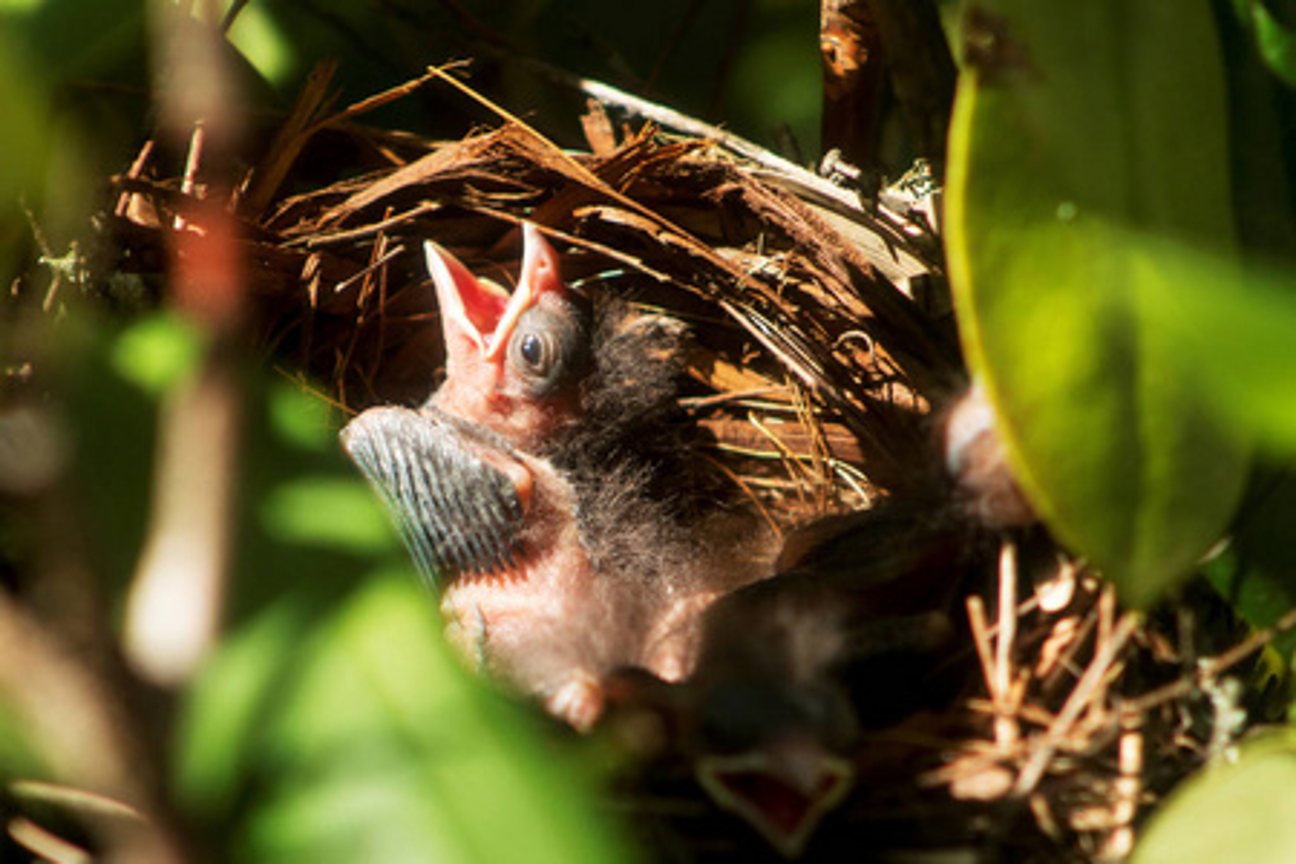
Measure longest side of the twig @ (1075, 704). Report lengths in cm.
It's about 2.4 cm long.
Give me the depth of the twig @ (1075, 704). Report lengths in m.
Maybe 0.194 m.
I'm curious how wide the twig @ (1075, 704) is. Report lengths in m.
Roughly 0.002 m.
